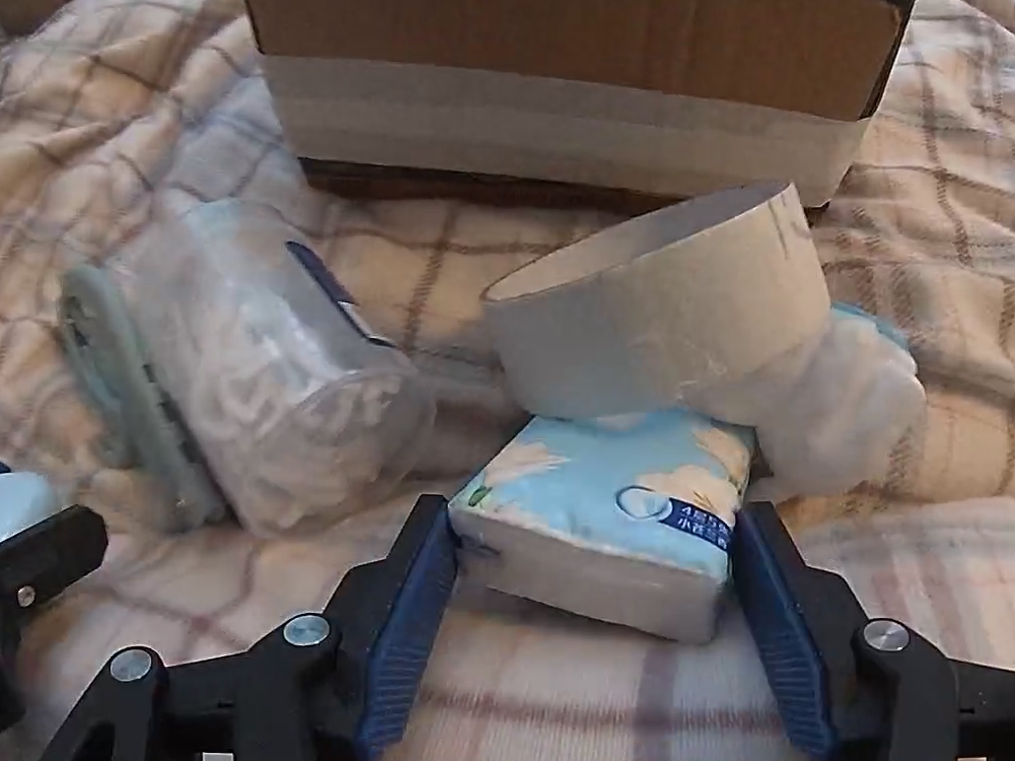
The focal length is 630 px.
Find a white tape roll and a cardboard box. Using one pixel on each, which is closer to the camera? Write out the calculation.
White tape roll: pixel (678, 297), depth ≈ 11.9 cm
Cardboard box: pixel (487, 4), depth ≈ 16.1 cm
Comparison: 11.9 < 16.1
Closer: white tape roll
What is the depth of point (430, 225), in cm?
21.8
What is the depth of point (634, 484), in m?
0.12
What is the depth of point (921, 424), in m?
0.17
